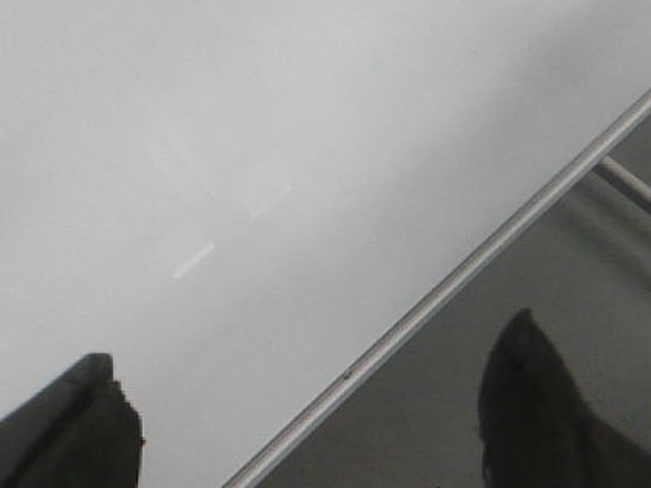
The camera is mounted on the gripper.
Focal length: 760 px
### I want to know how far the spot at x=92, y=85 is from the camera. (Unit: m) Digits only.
0.302

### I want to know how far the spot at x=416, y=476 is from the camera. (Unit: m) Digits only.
1.110

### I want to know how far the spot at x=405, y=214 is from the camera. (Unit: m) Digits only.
0.435

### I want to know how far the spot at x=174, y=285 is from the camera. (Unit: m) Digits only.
0.359

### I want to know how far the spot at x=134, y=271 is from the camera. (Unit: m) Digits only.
0.344

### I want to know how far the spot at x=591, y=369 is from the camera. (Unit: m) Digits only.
1.171

